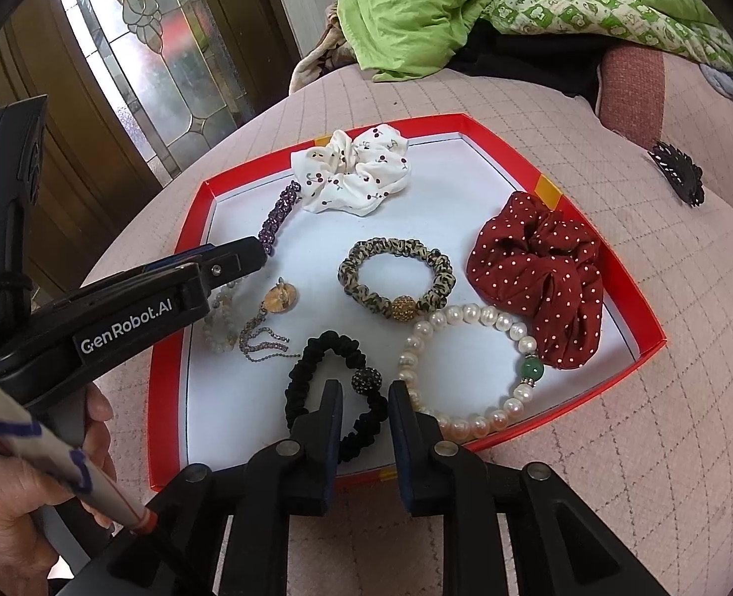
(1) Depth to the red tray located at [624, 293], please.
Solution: 12.3cm.
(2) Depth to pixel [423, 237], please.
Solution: 18.9cm.
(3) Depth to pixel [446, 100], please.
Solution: 32.8cm.
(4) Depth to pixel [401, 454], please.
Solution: 7.9cm.
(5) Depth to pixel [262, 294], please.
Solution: 18.4cm.
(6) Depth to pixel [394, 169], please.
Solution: 19.3cm.
